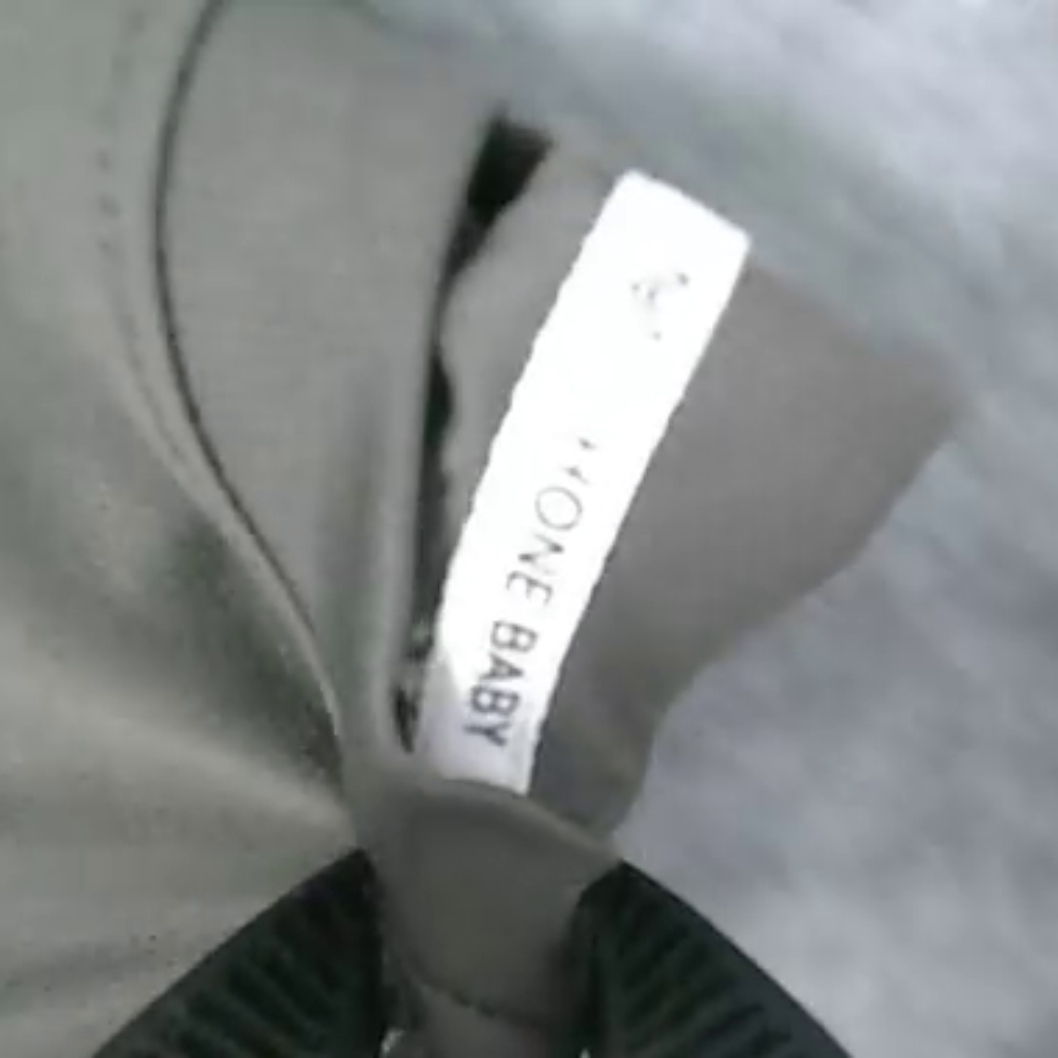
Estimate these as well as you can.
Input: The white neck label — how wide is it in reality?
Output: In reality, the white neck label is 1.3 centimeters wide.
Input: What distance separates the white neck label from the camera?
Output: The distance between the lens and the white neck label is 10.7 centimeters.
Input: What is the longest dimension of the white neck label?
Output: Based on the photo, the length of the white neck label is estimated at 5.4 centimeters.
